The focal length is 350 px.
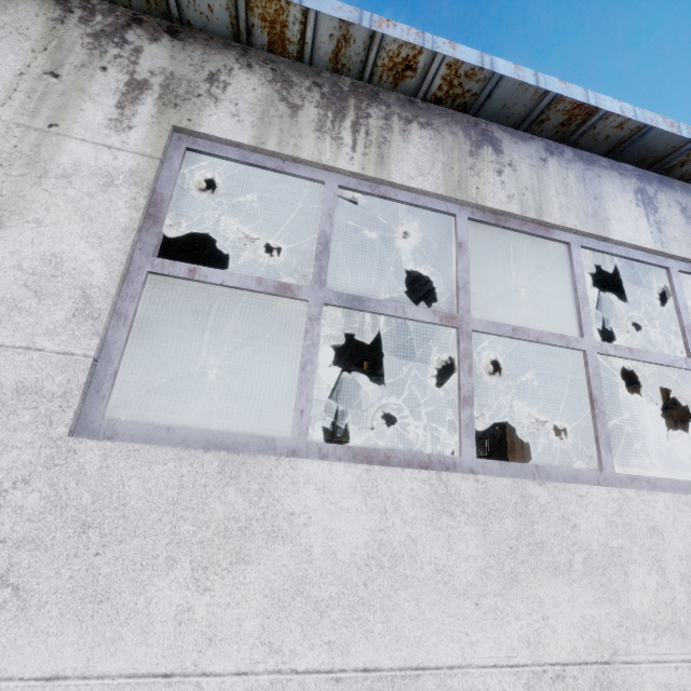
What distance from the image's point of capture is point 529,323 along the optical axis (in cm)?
829

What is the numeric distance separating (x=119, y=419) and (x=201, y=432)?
4265 millimetres

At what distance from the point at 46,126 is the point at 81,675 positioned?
2.96 metres

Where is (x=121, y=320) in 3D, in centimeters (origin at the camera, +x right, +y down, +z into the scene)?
(-129, -15, 199)

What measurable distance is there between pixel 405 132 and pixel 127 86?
2.07 metres

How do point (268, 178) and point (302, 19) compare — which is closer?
point (302, 19)

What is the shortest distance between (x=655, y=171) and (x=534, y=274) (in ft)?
6.99

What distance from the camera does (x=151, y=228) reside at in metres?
2.20

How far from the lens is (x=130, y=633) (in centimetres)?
155

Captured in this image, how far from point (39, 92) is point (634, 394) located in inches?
702

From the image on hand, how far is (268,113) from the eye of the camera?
8.57 ft

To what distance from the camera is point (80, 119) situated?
2240 mm

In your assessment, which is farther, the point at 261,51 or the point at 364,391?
the point at 364,391

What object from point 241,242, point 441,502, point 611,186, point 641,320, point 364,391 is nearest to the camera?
point 441,502

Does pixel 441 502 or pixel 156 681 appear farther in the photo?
pixel 441 502

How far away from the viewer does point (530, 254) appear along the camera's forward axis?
5.30 m

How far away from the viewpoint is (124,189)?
7.11 feet

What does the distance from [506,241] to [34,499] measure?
5586 millimetres

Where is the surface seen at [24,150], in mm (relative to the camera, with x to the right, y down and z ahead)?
(-1947, -1181, 2094)

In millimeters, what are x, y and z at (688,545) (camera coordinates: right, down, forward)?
(2322, 1356, 2340)

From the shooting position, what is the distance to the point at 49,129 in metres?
2.17

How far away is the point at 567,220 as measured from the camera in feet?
9.93

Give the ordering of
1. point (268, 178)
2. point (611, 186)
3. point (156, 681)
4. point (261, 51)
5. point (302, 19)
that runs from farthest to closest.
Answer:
point (268, 178)
point (611, 186)
point (261, 51)
point (302, 19)
point (156, 681)
